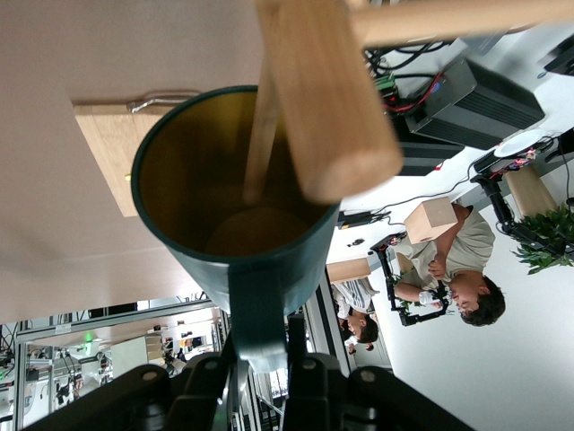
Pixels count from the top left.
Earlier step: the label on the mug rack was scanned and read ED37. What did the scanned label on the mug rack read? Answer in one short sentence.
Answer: The label read ED37.
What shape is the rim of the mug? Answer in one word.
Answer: Round
camera to the wooden peg near 329,99 distance pls
Tell me briefly.
Answer: Roughly 7.8 cm.
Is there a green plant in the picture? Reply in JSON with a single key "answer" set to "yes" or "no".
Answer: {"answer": "yes"}
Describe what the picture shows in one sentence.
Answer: A gripper's camera looks at a dark teal mug beside wooden pegs, with people and equipment in a workspace behind, all seen at a tilted angle.
